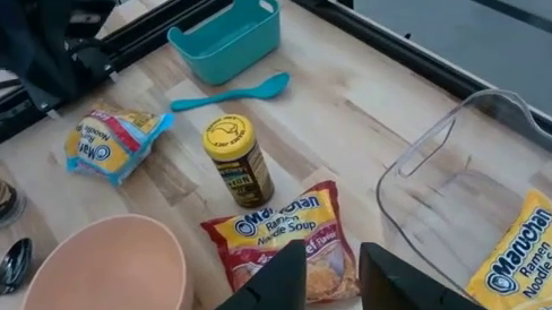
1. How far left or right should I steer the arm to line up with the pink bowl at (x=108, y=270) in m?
Left by 0.21 m
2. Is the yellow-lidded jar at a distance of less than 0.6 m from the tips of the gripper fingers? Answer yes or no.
Yes
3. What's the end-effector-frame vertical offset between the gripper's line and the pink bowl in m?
Down by 0.15 m
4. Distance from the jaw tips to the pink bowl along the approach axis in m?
0.23 m
